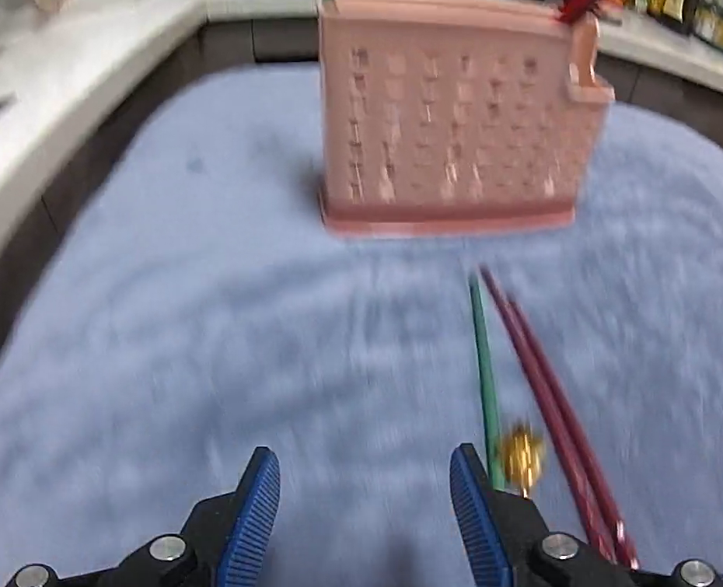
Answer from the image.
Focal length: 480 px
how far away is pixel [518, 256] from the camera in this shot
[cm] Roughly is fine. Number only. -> 30
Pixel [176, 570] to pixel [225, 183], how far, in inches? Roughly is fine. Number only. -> 13
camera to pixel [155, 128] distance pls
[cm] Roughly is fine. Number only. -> 44
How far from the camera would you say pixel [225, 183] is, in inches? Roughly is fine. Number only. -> 14
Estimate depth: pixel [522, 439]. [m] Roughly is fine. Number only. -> 0.20
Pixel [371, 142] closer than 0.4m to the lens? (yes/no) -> Yes.
